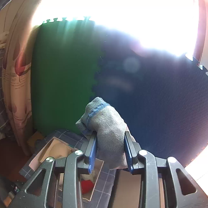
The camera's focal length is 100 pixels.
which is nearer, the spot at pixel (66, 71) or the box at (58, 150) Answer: The box at (58, 150).
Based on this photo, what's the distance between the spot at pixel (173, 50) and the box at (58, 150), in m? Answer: 0.700 m.
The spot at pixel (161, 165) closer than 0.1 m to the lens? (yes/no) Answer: Yes.
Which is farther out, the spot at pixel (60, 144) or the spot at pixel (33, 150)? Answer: The spot at pixel (33, 150).
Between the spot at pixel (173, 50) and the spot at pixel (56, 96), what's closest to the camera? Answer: The spot at pixel (173, 50).
